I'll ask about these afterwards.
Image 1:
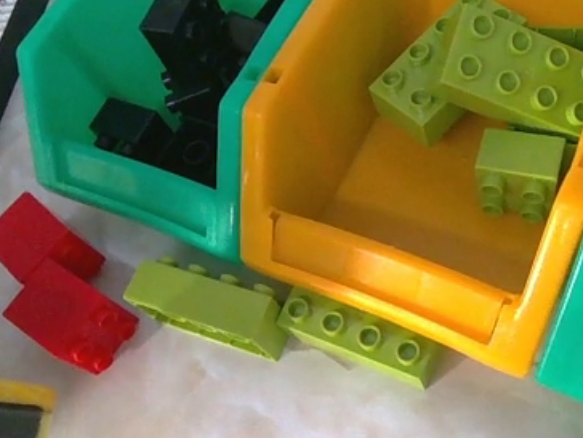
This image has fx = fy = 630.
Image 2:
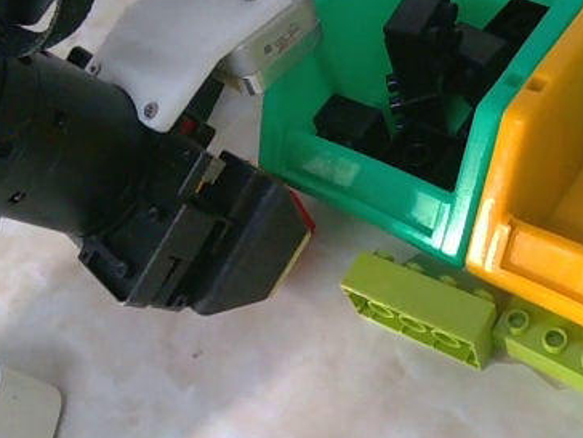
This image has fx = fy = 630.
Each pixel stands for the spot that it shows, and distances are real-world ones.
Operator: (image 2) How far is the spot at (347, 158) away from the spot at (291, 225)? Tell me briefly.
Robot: Straight line: 4.9 cm.
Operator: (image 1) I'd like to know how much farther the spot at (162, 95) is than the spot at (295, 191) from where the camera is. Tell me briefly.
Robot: Roughly 9.1 cm.
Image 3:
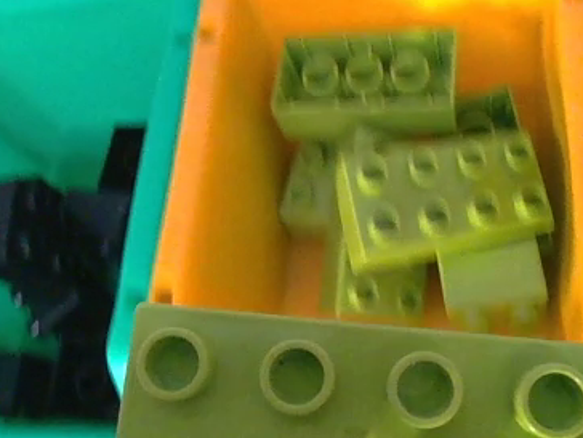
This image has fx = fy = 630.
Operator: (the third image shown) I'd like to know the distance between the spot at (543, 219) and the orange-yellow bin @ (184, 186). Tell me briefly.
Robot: Somewhere around 10.8 cm.
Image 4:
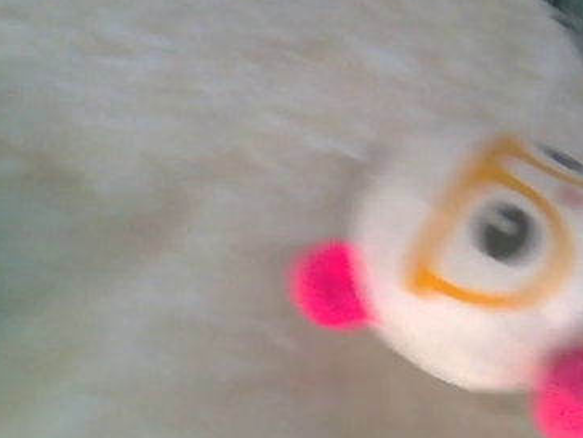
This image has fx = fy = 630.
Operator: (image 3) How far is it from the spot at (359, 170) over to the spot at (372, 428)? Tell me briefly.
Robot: Looks like 11.5 cm.
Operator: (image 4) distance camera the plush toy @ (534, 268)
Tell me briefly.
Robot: Roughly 20.8 cm.
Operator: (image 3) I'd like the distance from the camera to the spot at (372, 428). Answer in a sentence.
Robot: I'd estimate 8.1 cm.
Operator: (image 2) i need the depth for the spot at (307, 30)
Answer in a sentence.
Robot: That's 24.6 cm.
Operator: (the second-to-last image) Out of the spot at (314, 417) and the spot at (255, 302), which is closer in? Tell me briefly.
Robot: Should be the spot at (314, 417).
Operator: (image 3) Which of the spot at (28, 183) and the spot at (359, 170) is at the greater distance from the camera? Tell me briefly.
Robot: The spot at (28, 183), I'd say.
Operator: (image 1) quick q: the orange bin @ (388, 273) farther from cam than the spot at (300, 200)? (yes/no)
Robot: no
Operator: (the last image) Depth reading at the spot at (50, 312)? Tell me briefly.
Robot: Approximately 26.7 cm.
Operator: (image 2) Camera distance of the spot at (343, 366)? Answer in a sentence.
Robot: I'd estimate 28.1 cm.
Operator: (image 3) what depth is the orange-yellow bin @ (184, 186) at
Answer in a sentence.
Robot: That's 18.6 cm.
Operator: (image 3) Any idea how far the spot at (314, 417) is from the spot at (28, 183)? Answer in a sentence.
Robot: I get 18.0 cm.
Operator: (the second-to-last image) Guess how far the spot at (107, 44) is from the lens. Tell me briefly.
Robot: About 24.7 cm.
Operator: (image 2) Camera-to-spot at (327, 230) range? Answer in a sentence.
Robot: Its depth is about 32.5 cm.
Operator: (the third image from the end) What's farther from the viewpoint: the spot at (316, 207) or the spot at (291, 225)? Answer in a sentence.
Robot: The spot at (316, 207) is deeper.
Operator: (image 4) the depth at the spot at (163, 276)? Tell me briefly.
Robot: Close to 28.3 cm.
